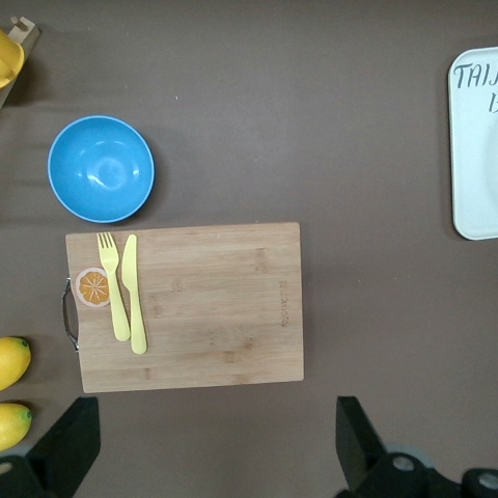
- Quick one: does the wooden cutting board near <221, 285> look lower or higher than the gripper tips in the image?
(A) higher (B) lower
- A
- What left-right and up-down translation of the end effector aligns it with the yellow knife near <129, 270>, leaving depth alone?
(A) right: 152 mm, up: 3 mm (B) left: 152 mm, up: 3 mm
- B
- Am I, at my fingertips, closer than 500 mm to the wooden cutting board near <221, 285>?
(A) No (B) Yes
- B
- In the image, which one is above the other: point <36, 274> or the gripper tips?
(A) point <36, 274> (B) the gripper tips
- A
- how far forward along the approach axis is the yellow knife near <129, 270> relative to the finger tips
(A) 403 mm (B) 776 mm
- A
